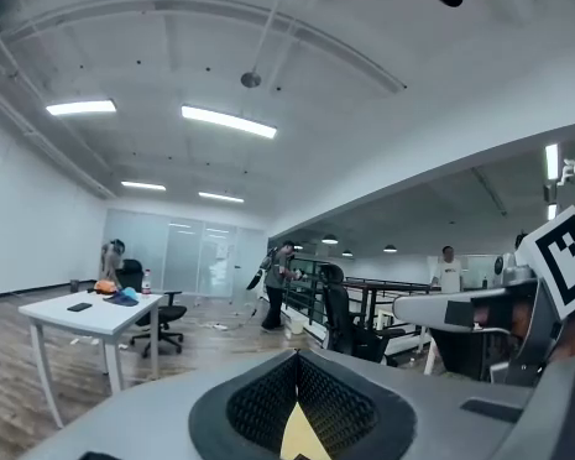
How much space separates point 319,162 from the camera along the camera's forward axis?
374.1 centimetres

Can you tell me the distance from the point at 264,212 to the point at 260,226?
542 millimetres

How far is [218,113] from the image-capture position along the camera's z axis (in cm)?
208.9

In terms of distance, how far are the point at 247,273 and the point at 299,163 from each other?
3714 mm

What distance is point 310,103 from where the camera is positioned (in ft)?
9.065

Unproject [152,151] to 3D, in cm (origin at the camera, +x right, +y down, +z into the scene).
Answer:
(-349.9, -214.4, 424.6)

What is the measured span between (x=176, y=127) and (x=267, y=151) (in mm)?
2047

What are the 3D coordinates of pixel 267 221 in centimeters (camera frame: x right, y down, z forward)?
(-69.2, -28.8, 655.0)

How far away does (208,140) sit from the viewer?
3.935 metres

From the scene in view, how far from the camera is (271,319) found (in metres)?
3.096

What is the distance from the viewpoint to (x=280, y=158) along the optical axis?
4.526 m

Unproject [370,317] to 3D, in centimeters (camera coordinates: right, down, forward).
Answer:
(105.3, 108.7, 206.4)

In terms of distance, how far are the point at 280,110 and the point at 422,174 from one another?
8.173ft

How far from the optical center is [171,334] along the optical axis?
75.46 inches

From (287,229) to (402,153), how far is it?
3409 millimetres

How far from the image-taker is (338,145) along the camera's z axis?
316.6 centimetres

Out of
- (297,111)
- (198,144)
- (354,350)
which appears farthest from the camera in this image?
(198,144)

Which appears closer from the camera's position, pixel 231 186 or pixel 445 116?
pixel 445 116

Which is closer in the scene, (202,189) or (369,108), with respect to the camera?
(369,108)

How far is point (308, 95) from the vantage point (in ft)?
8.585

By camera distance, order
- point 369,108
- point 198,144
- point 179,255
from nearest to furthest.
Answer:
point 369,108
point 198,144
point 179,255

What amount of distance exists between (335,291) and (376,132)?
222.2 cm
